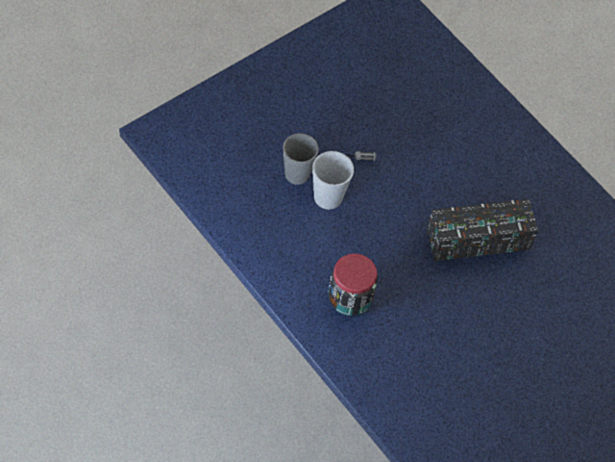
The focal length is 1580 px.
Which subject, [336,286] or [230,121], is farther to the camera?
[230,121]

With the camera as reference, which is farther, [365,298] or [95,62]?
[95,62]

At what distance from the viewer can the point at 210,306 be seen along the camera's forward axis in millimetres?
3780

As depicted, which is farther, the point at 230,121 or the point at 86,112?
the point at 86,112

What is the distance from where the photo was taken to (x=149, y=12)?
421.7 centimetres

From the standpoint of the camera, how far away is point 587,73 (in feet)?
13.879

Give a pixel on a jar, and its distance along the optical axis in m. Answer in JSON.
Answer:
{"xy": [353, 284], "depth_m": 2.888}

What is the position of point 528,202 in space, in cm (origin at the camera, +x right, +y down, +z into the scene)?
(42.6, -5.4, 303.6)

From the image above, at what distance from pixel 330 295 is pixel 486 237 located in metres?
0.319

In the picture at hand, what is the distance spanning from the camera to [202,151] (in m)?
3.126

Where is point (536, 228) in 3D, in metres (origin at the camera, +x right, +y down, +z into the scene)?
(0.436, -0.005, 3.008)

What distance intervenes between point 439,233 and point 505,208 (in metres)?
0.145

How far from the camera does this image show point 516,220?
9.885ft

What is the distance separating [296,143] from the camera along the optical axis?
10.085 ft

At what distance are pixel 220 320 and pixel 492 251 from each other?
0.927 metres

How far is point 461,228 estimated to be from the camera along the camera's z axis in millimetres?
2994

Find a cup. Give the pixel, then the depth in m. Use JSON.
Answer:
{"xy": [331, 178], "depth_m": 3.087}

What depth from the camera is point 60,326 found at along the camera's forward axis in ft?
12.204

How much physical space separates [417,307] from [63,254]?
3.795 ft
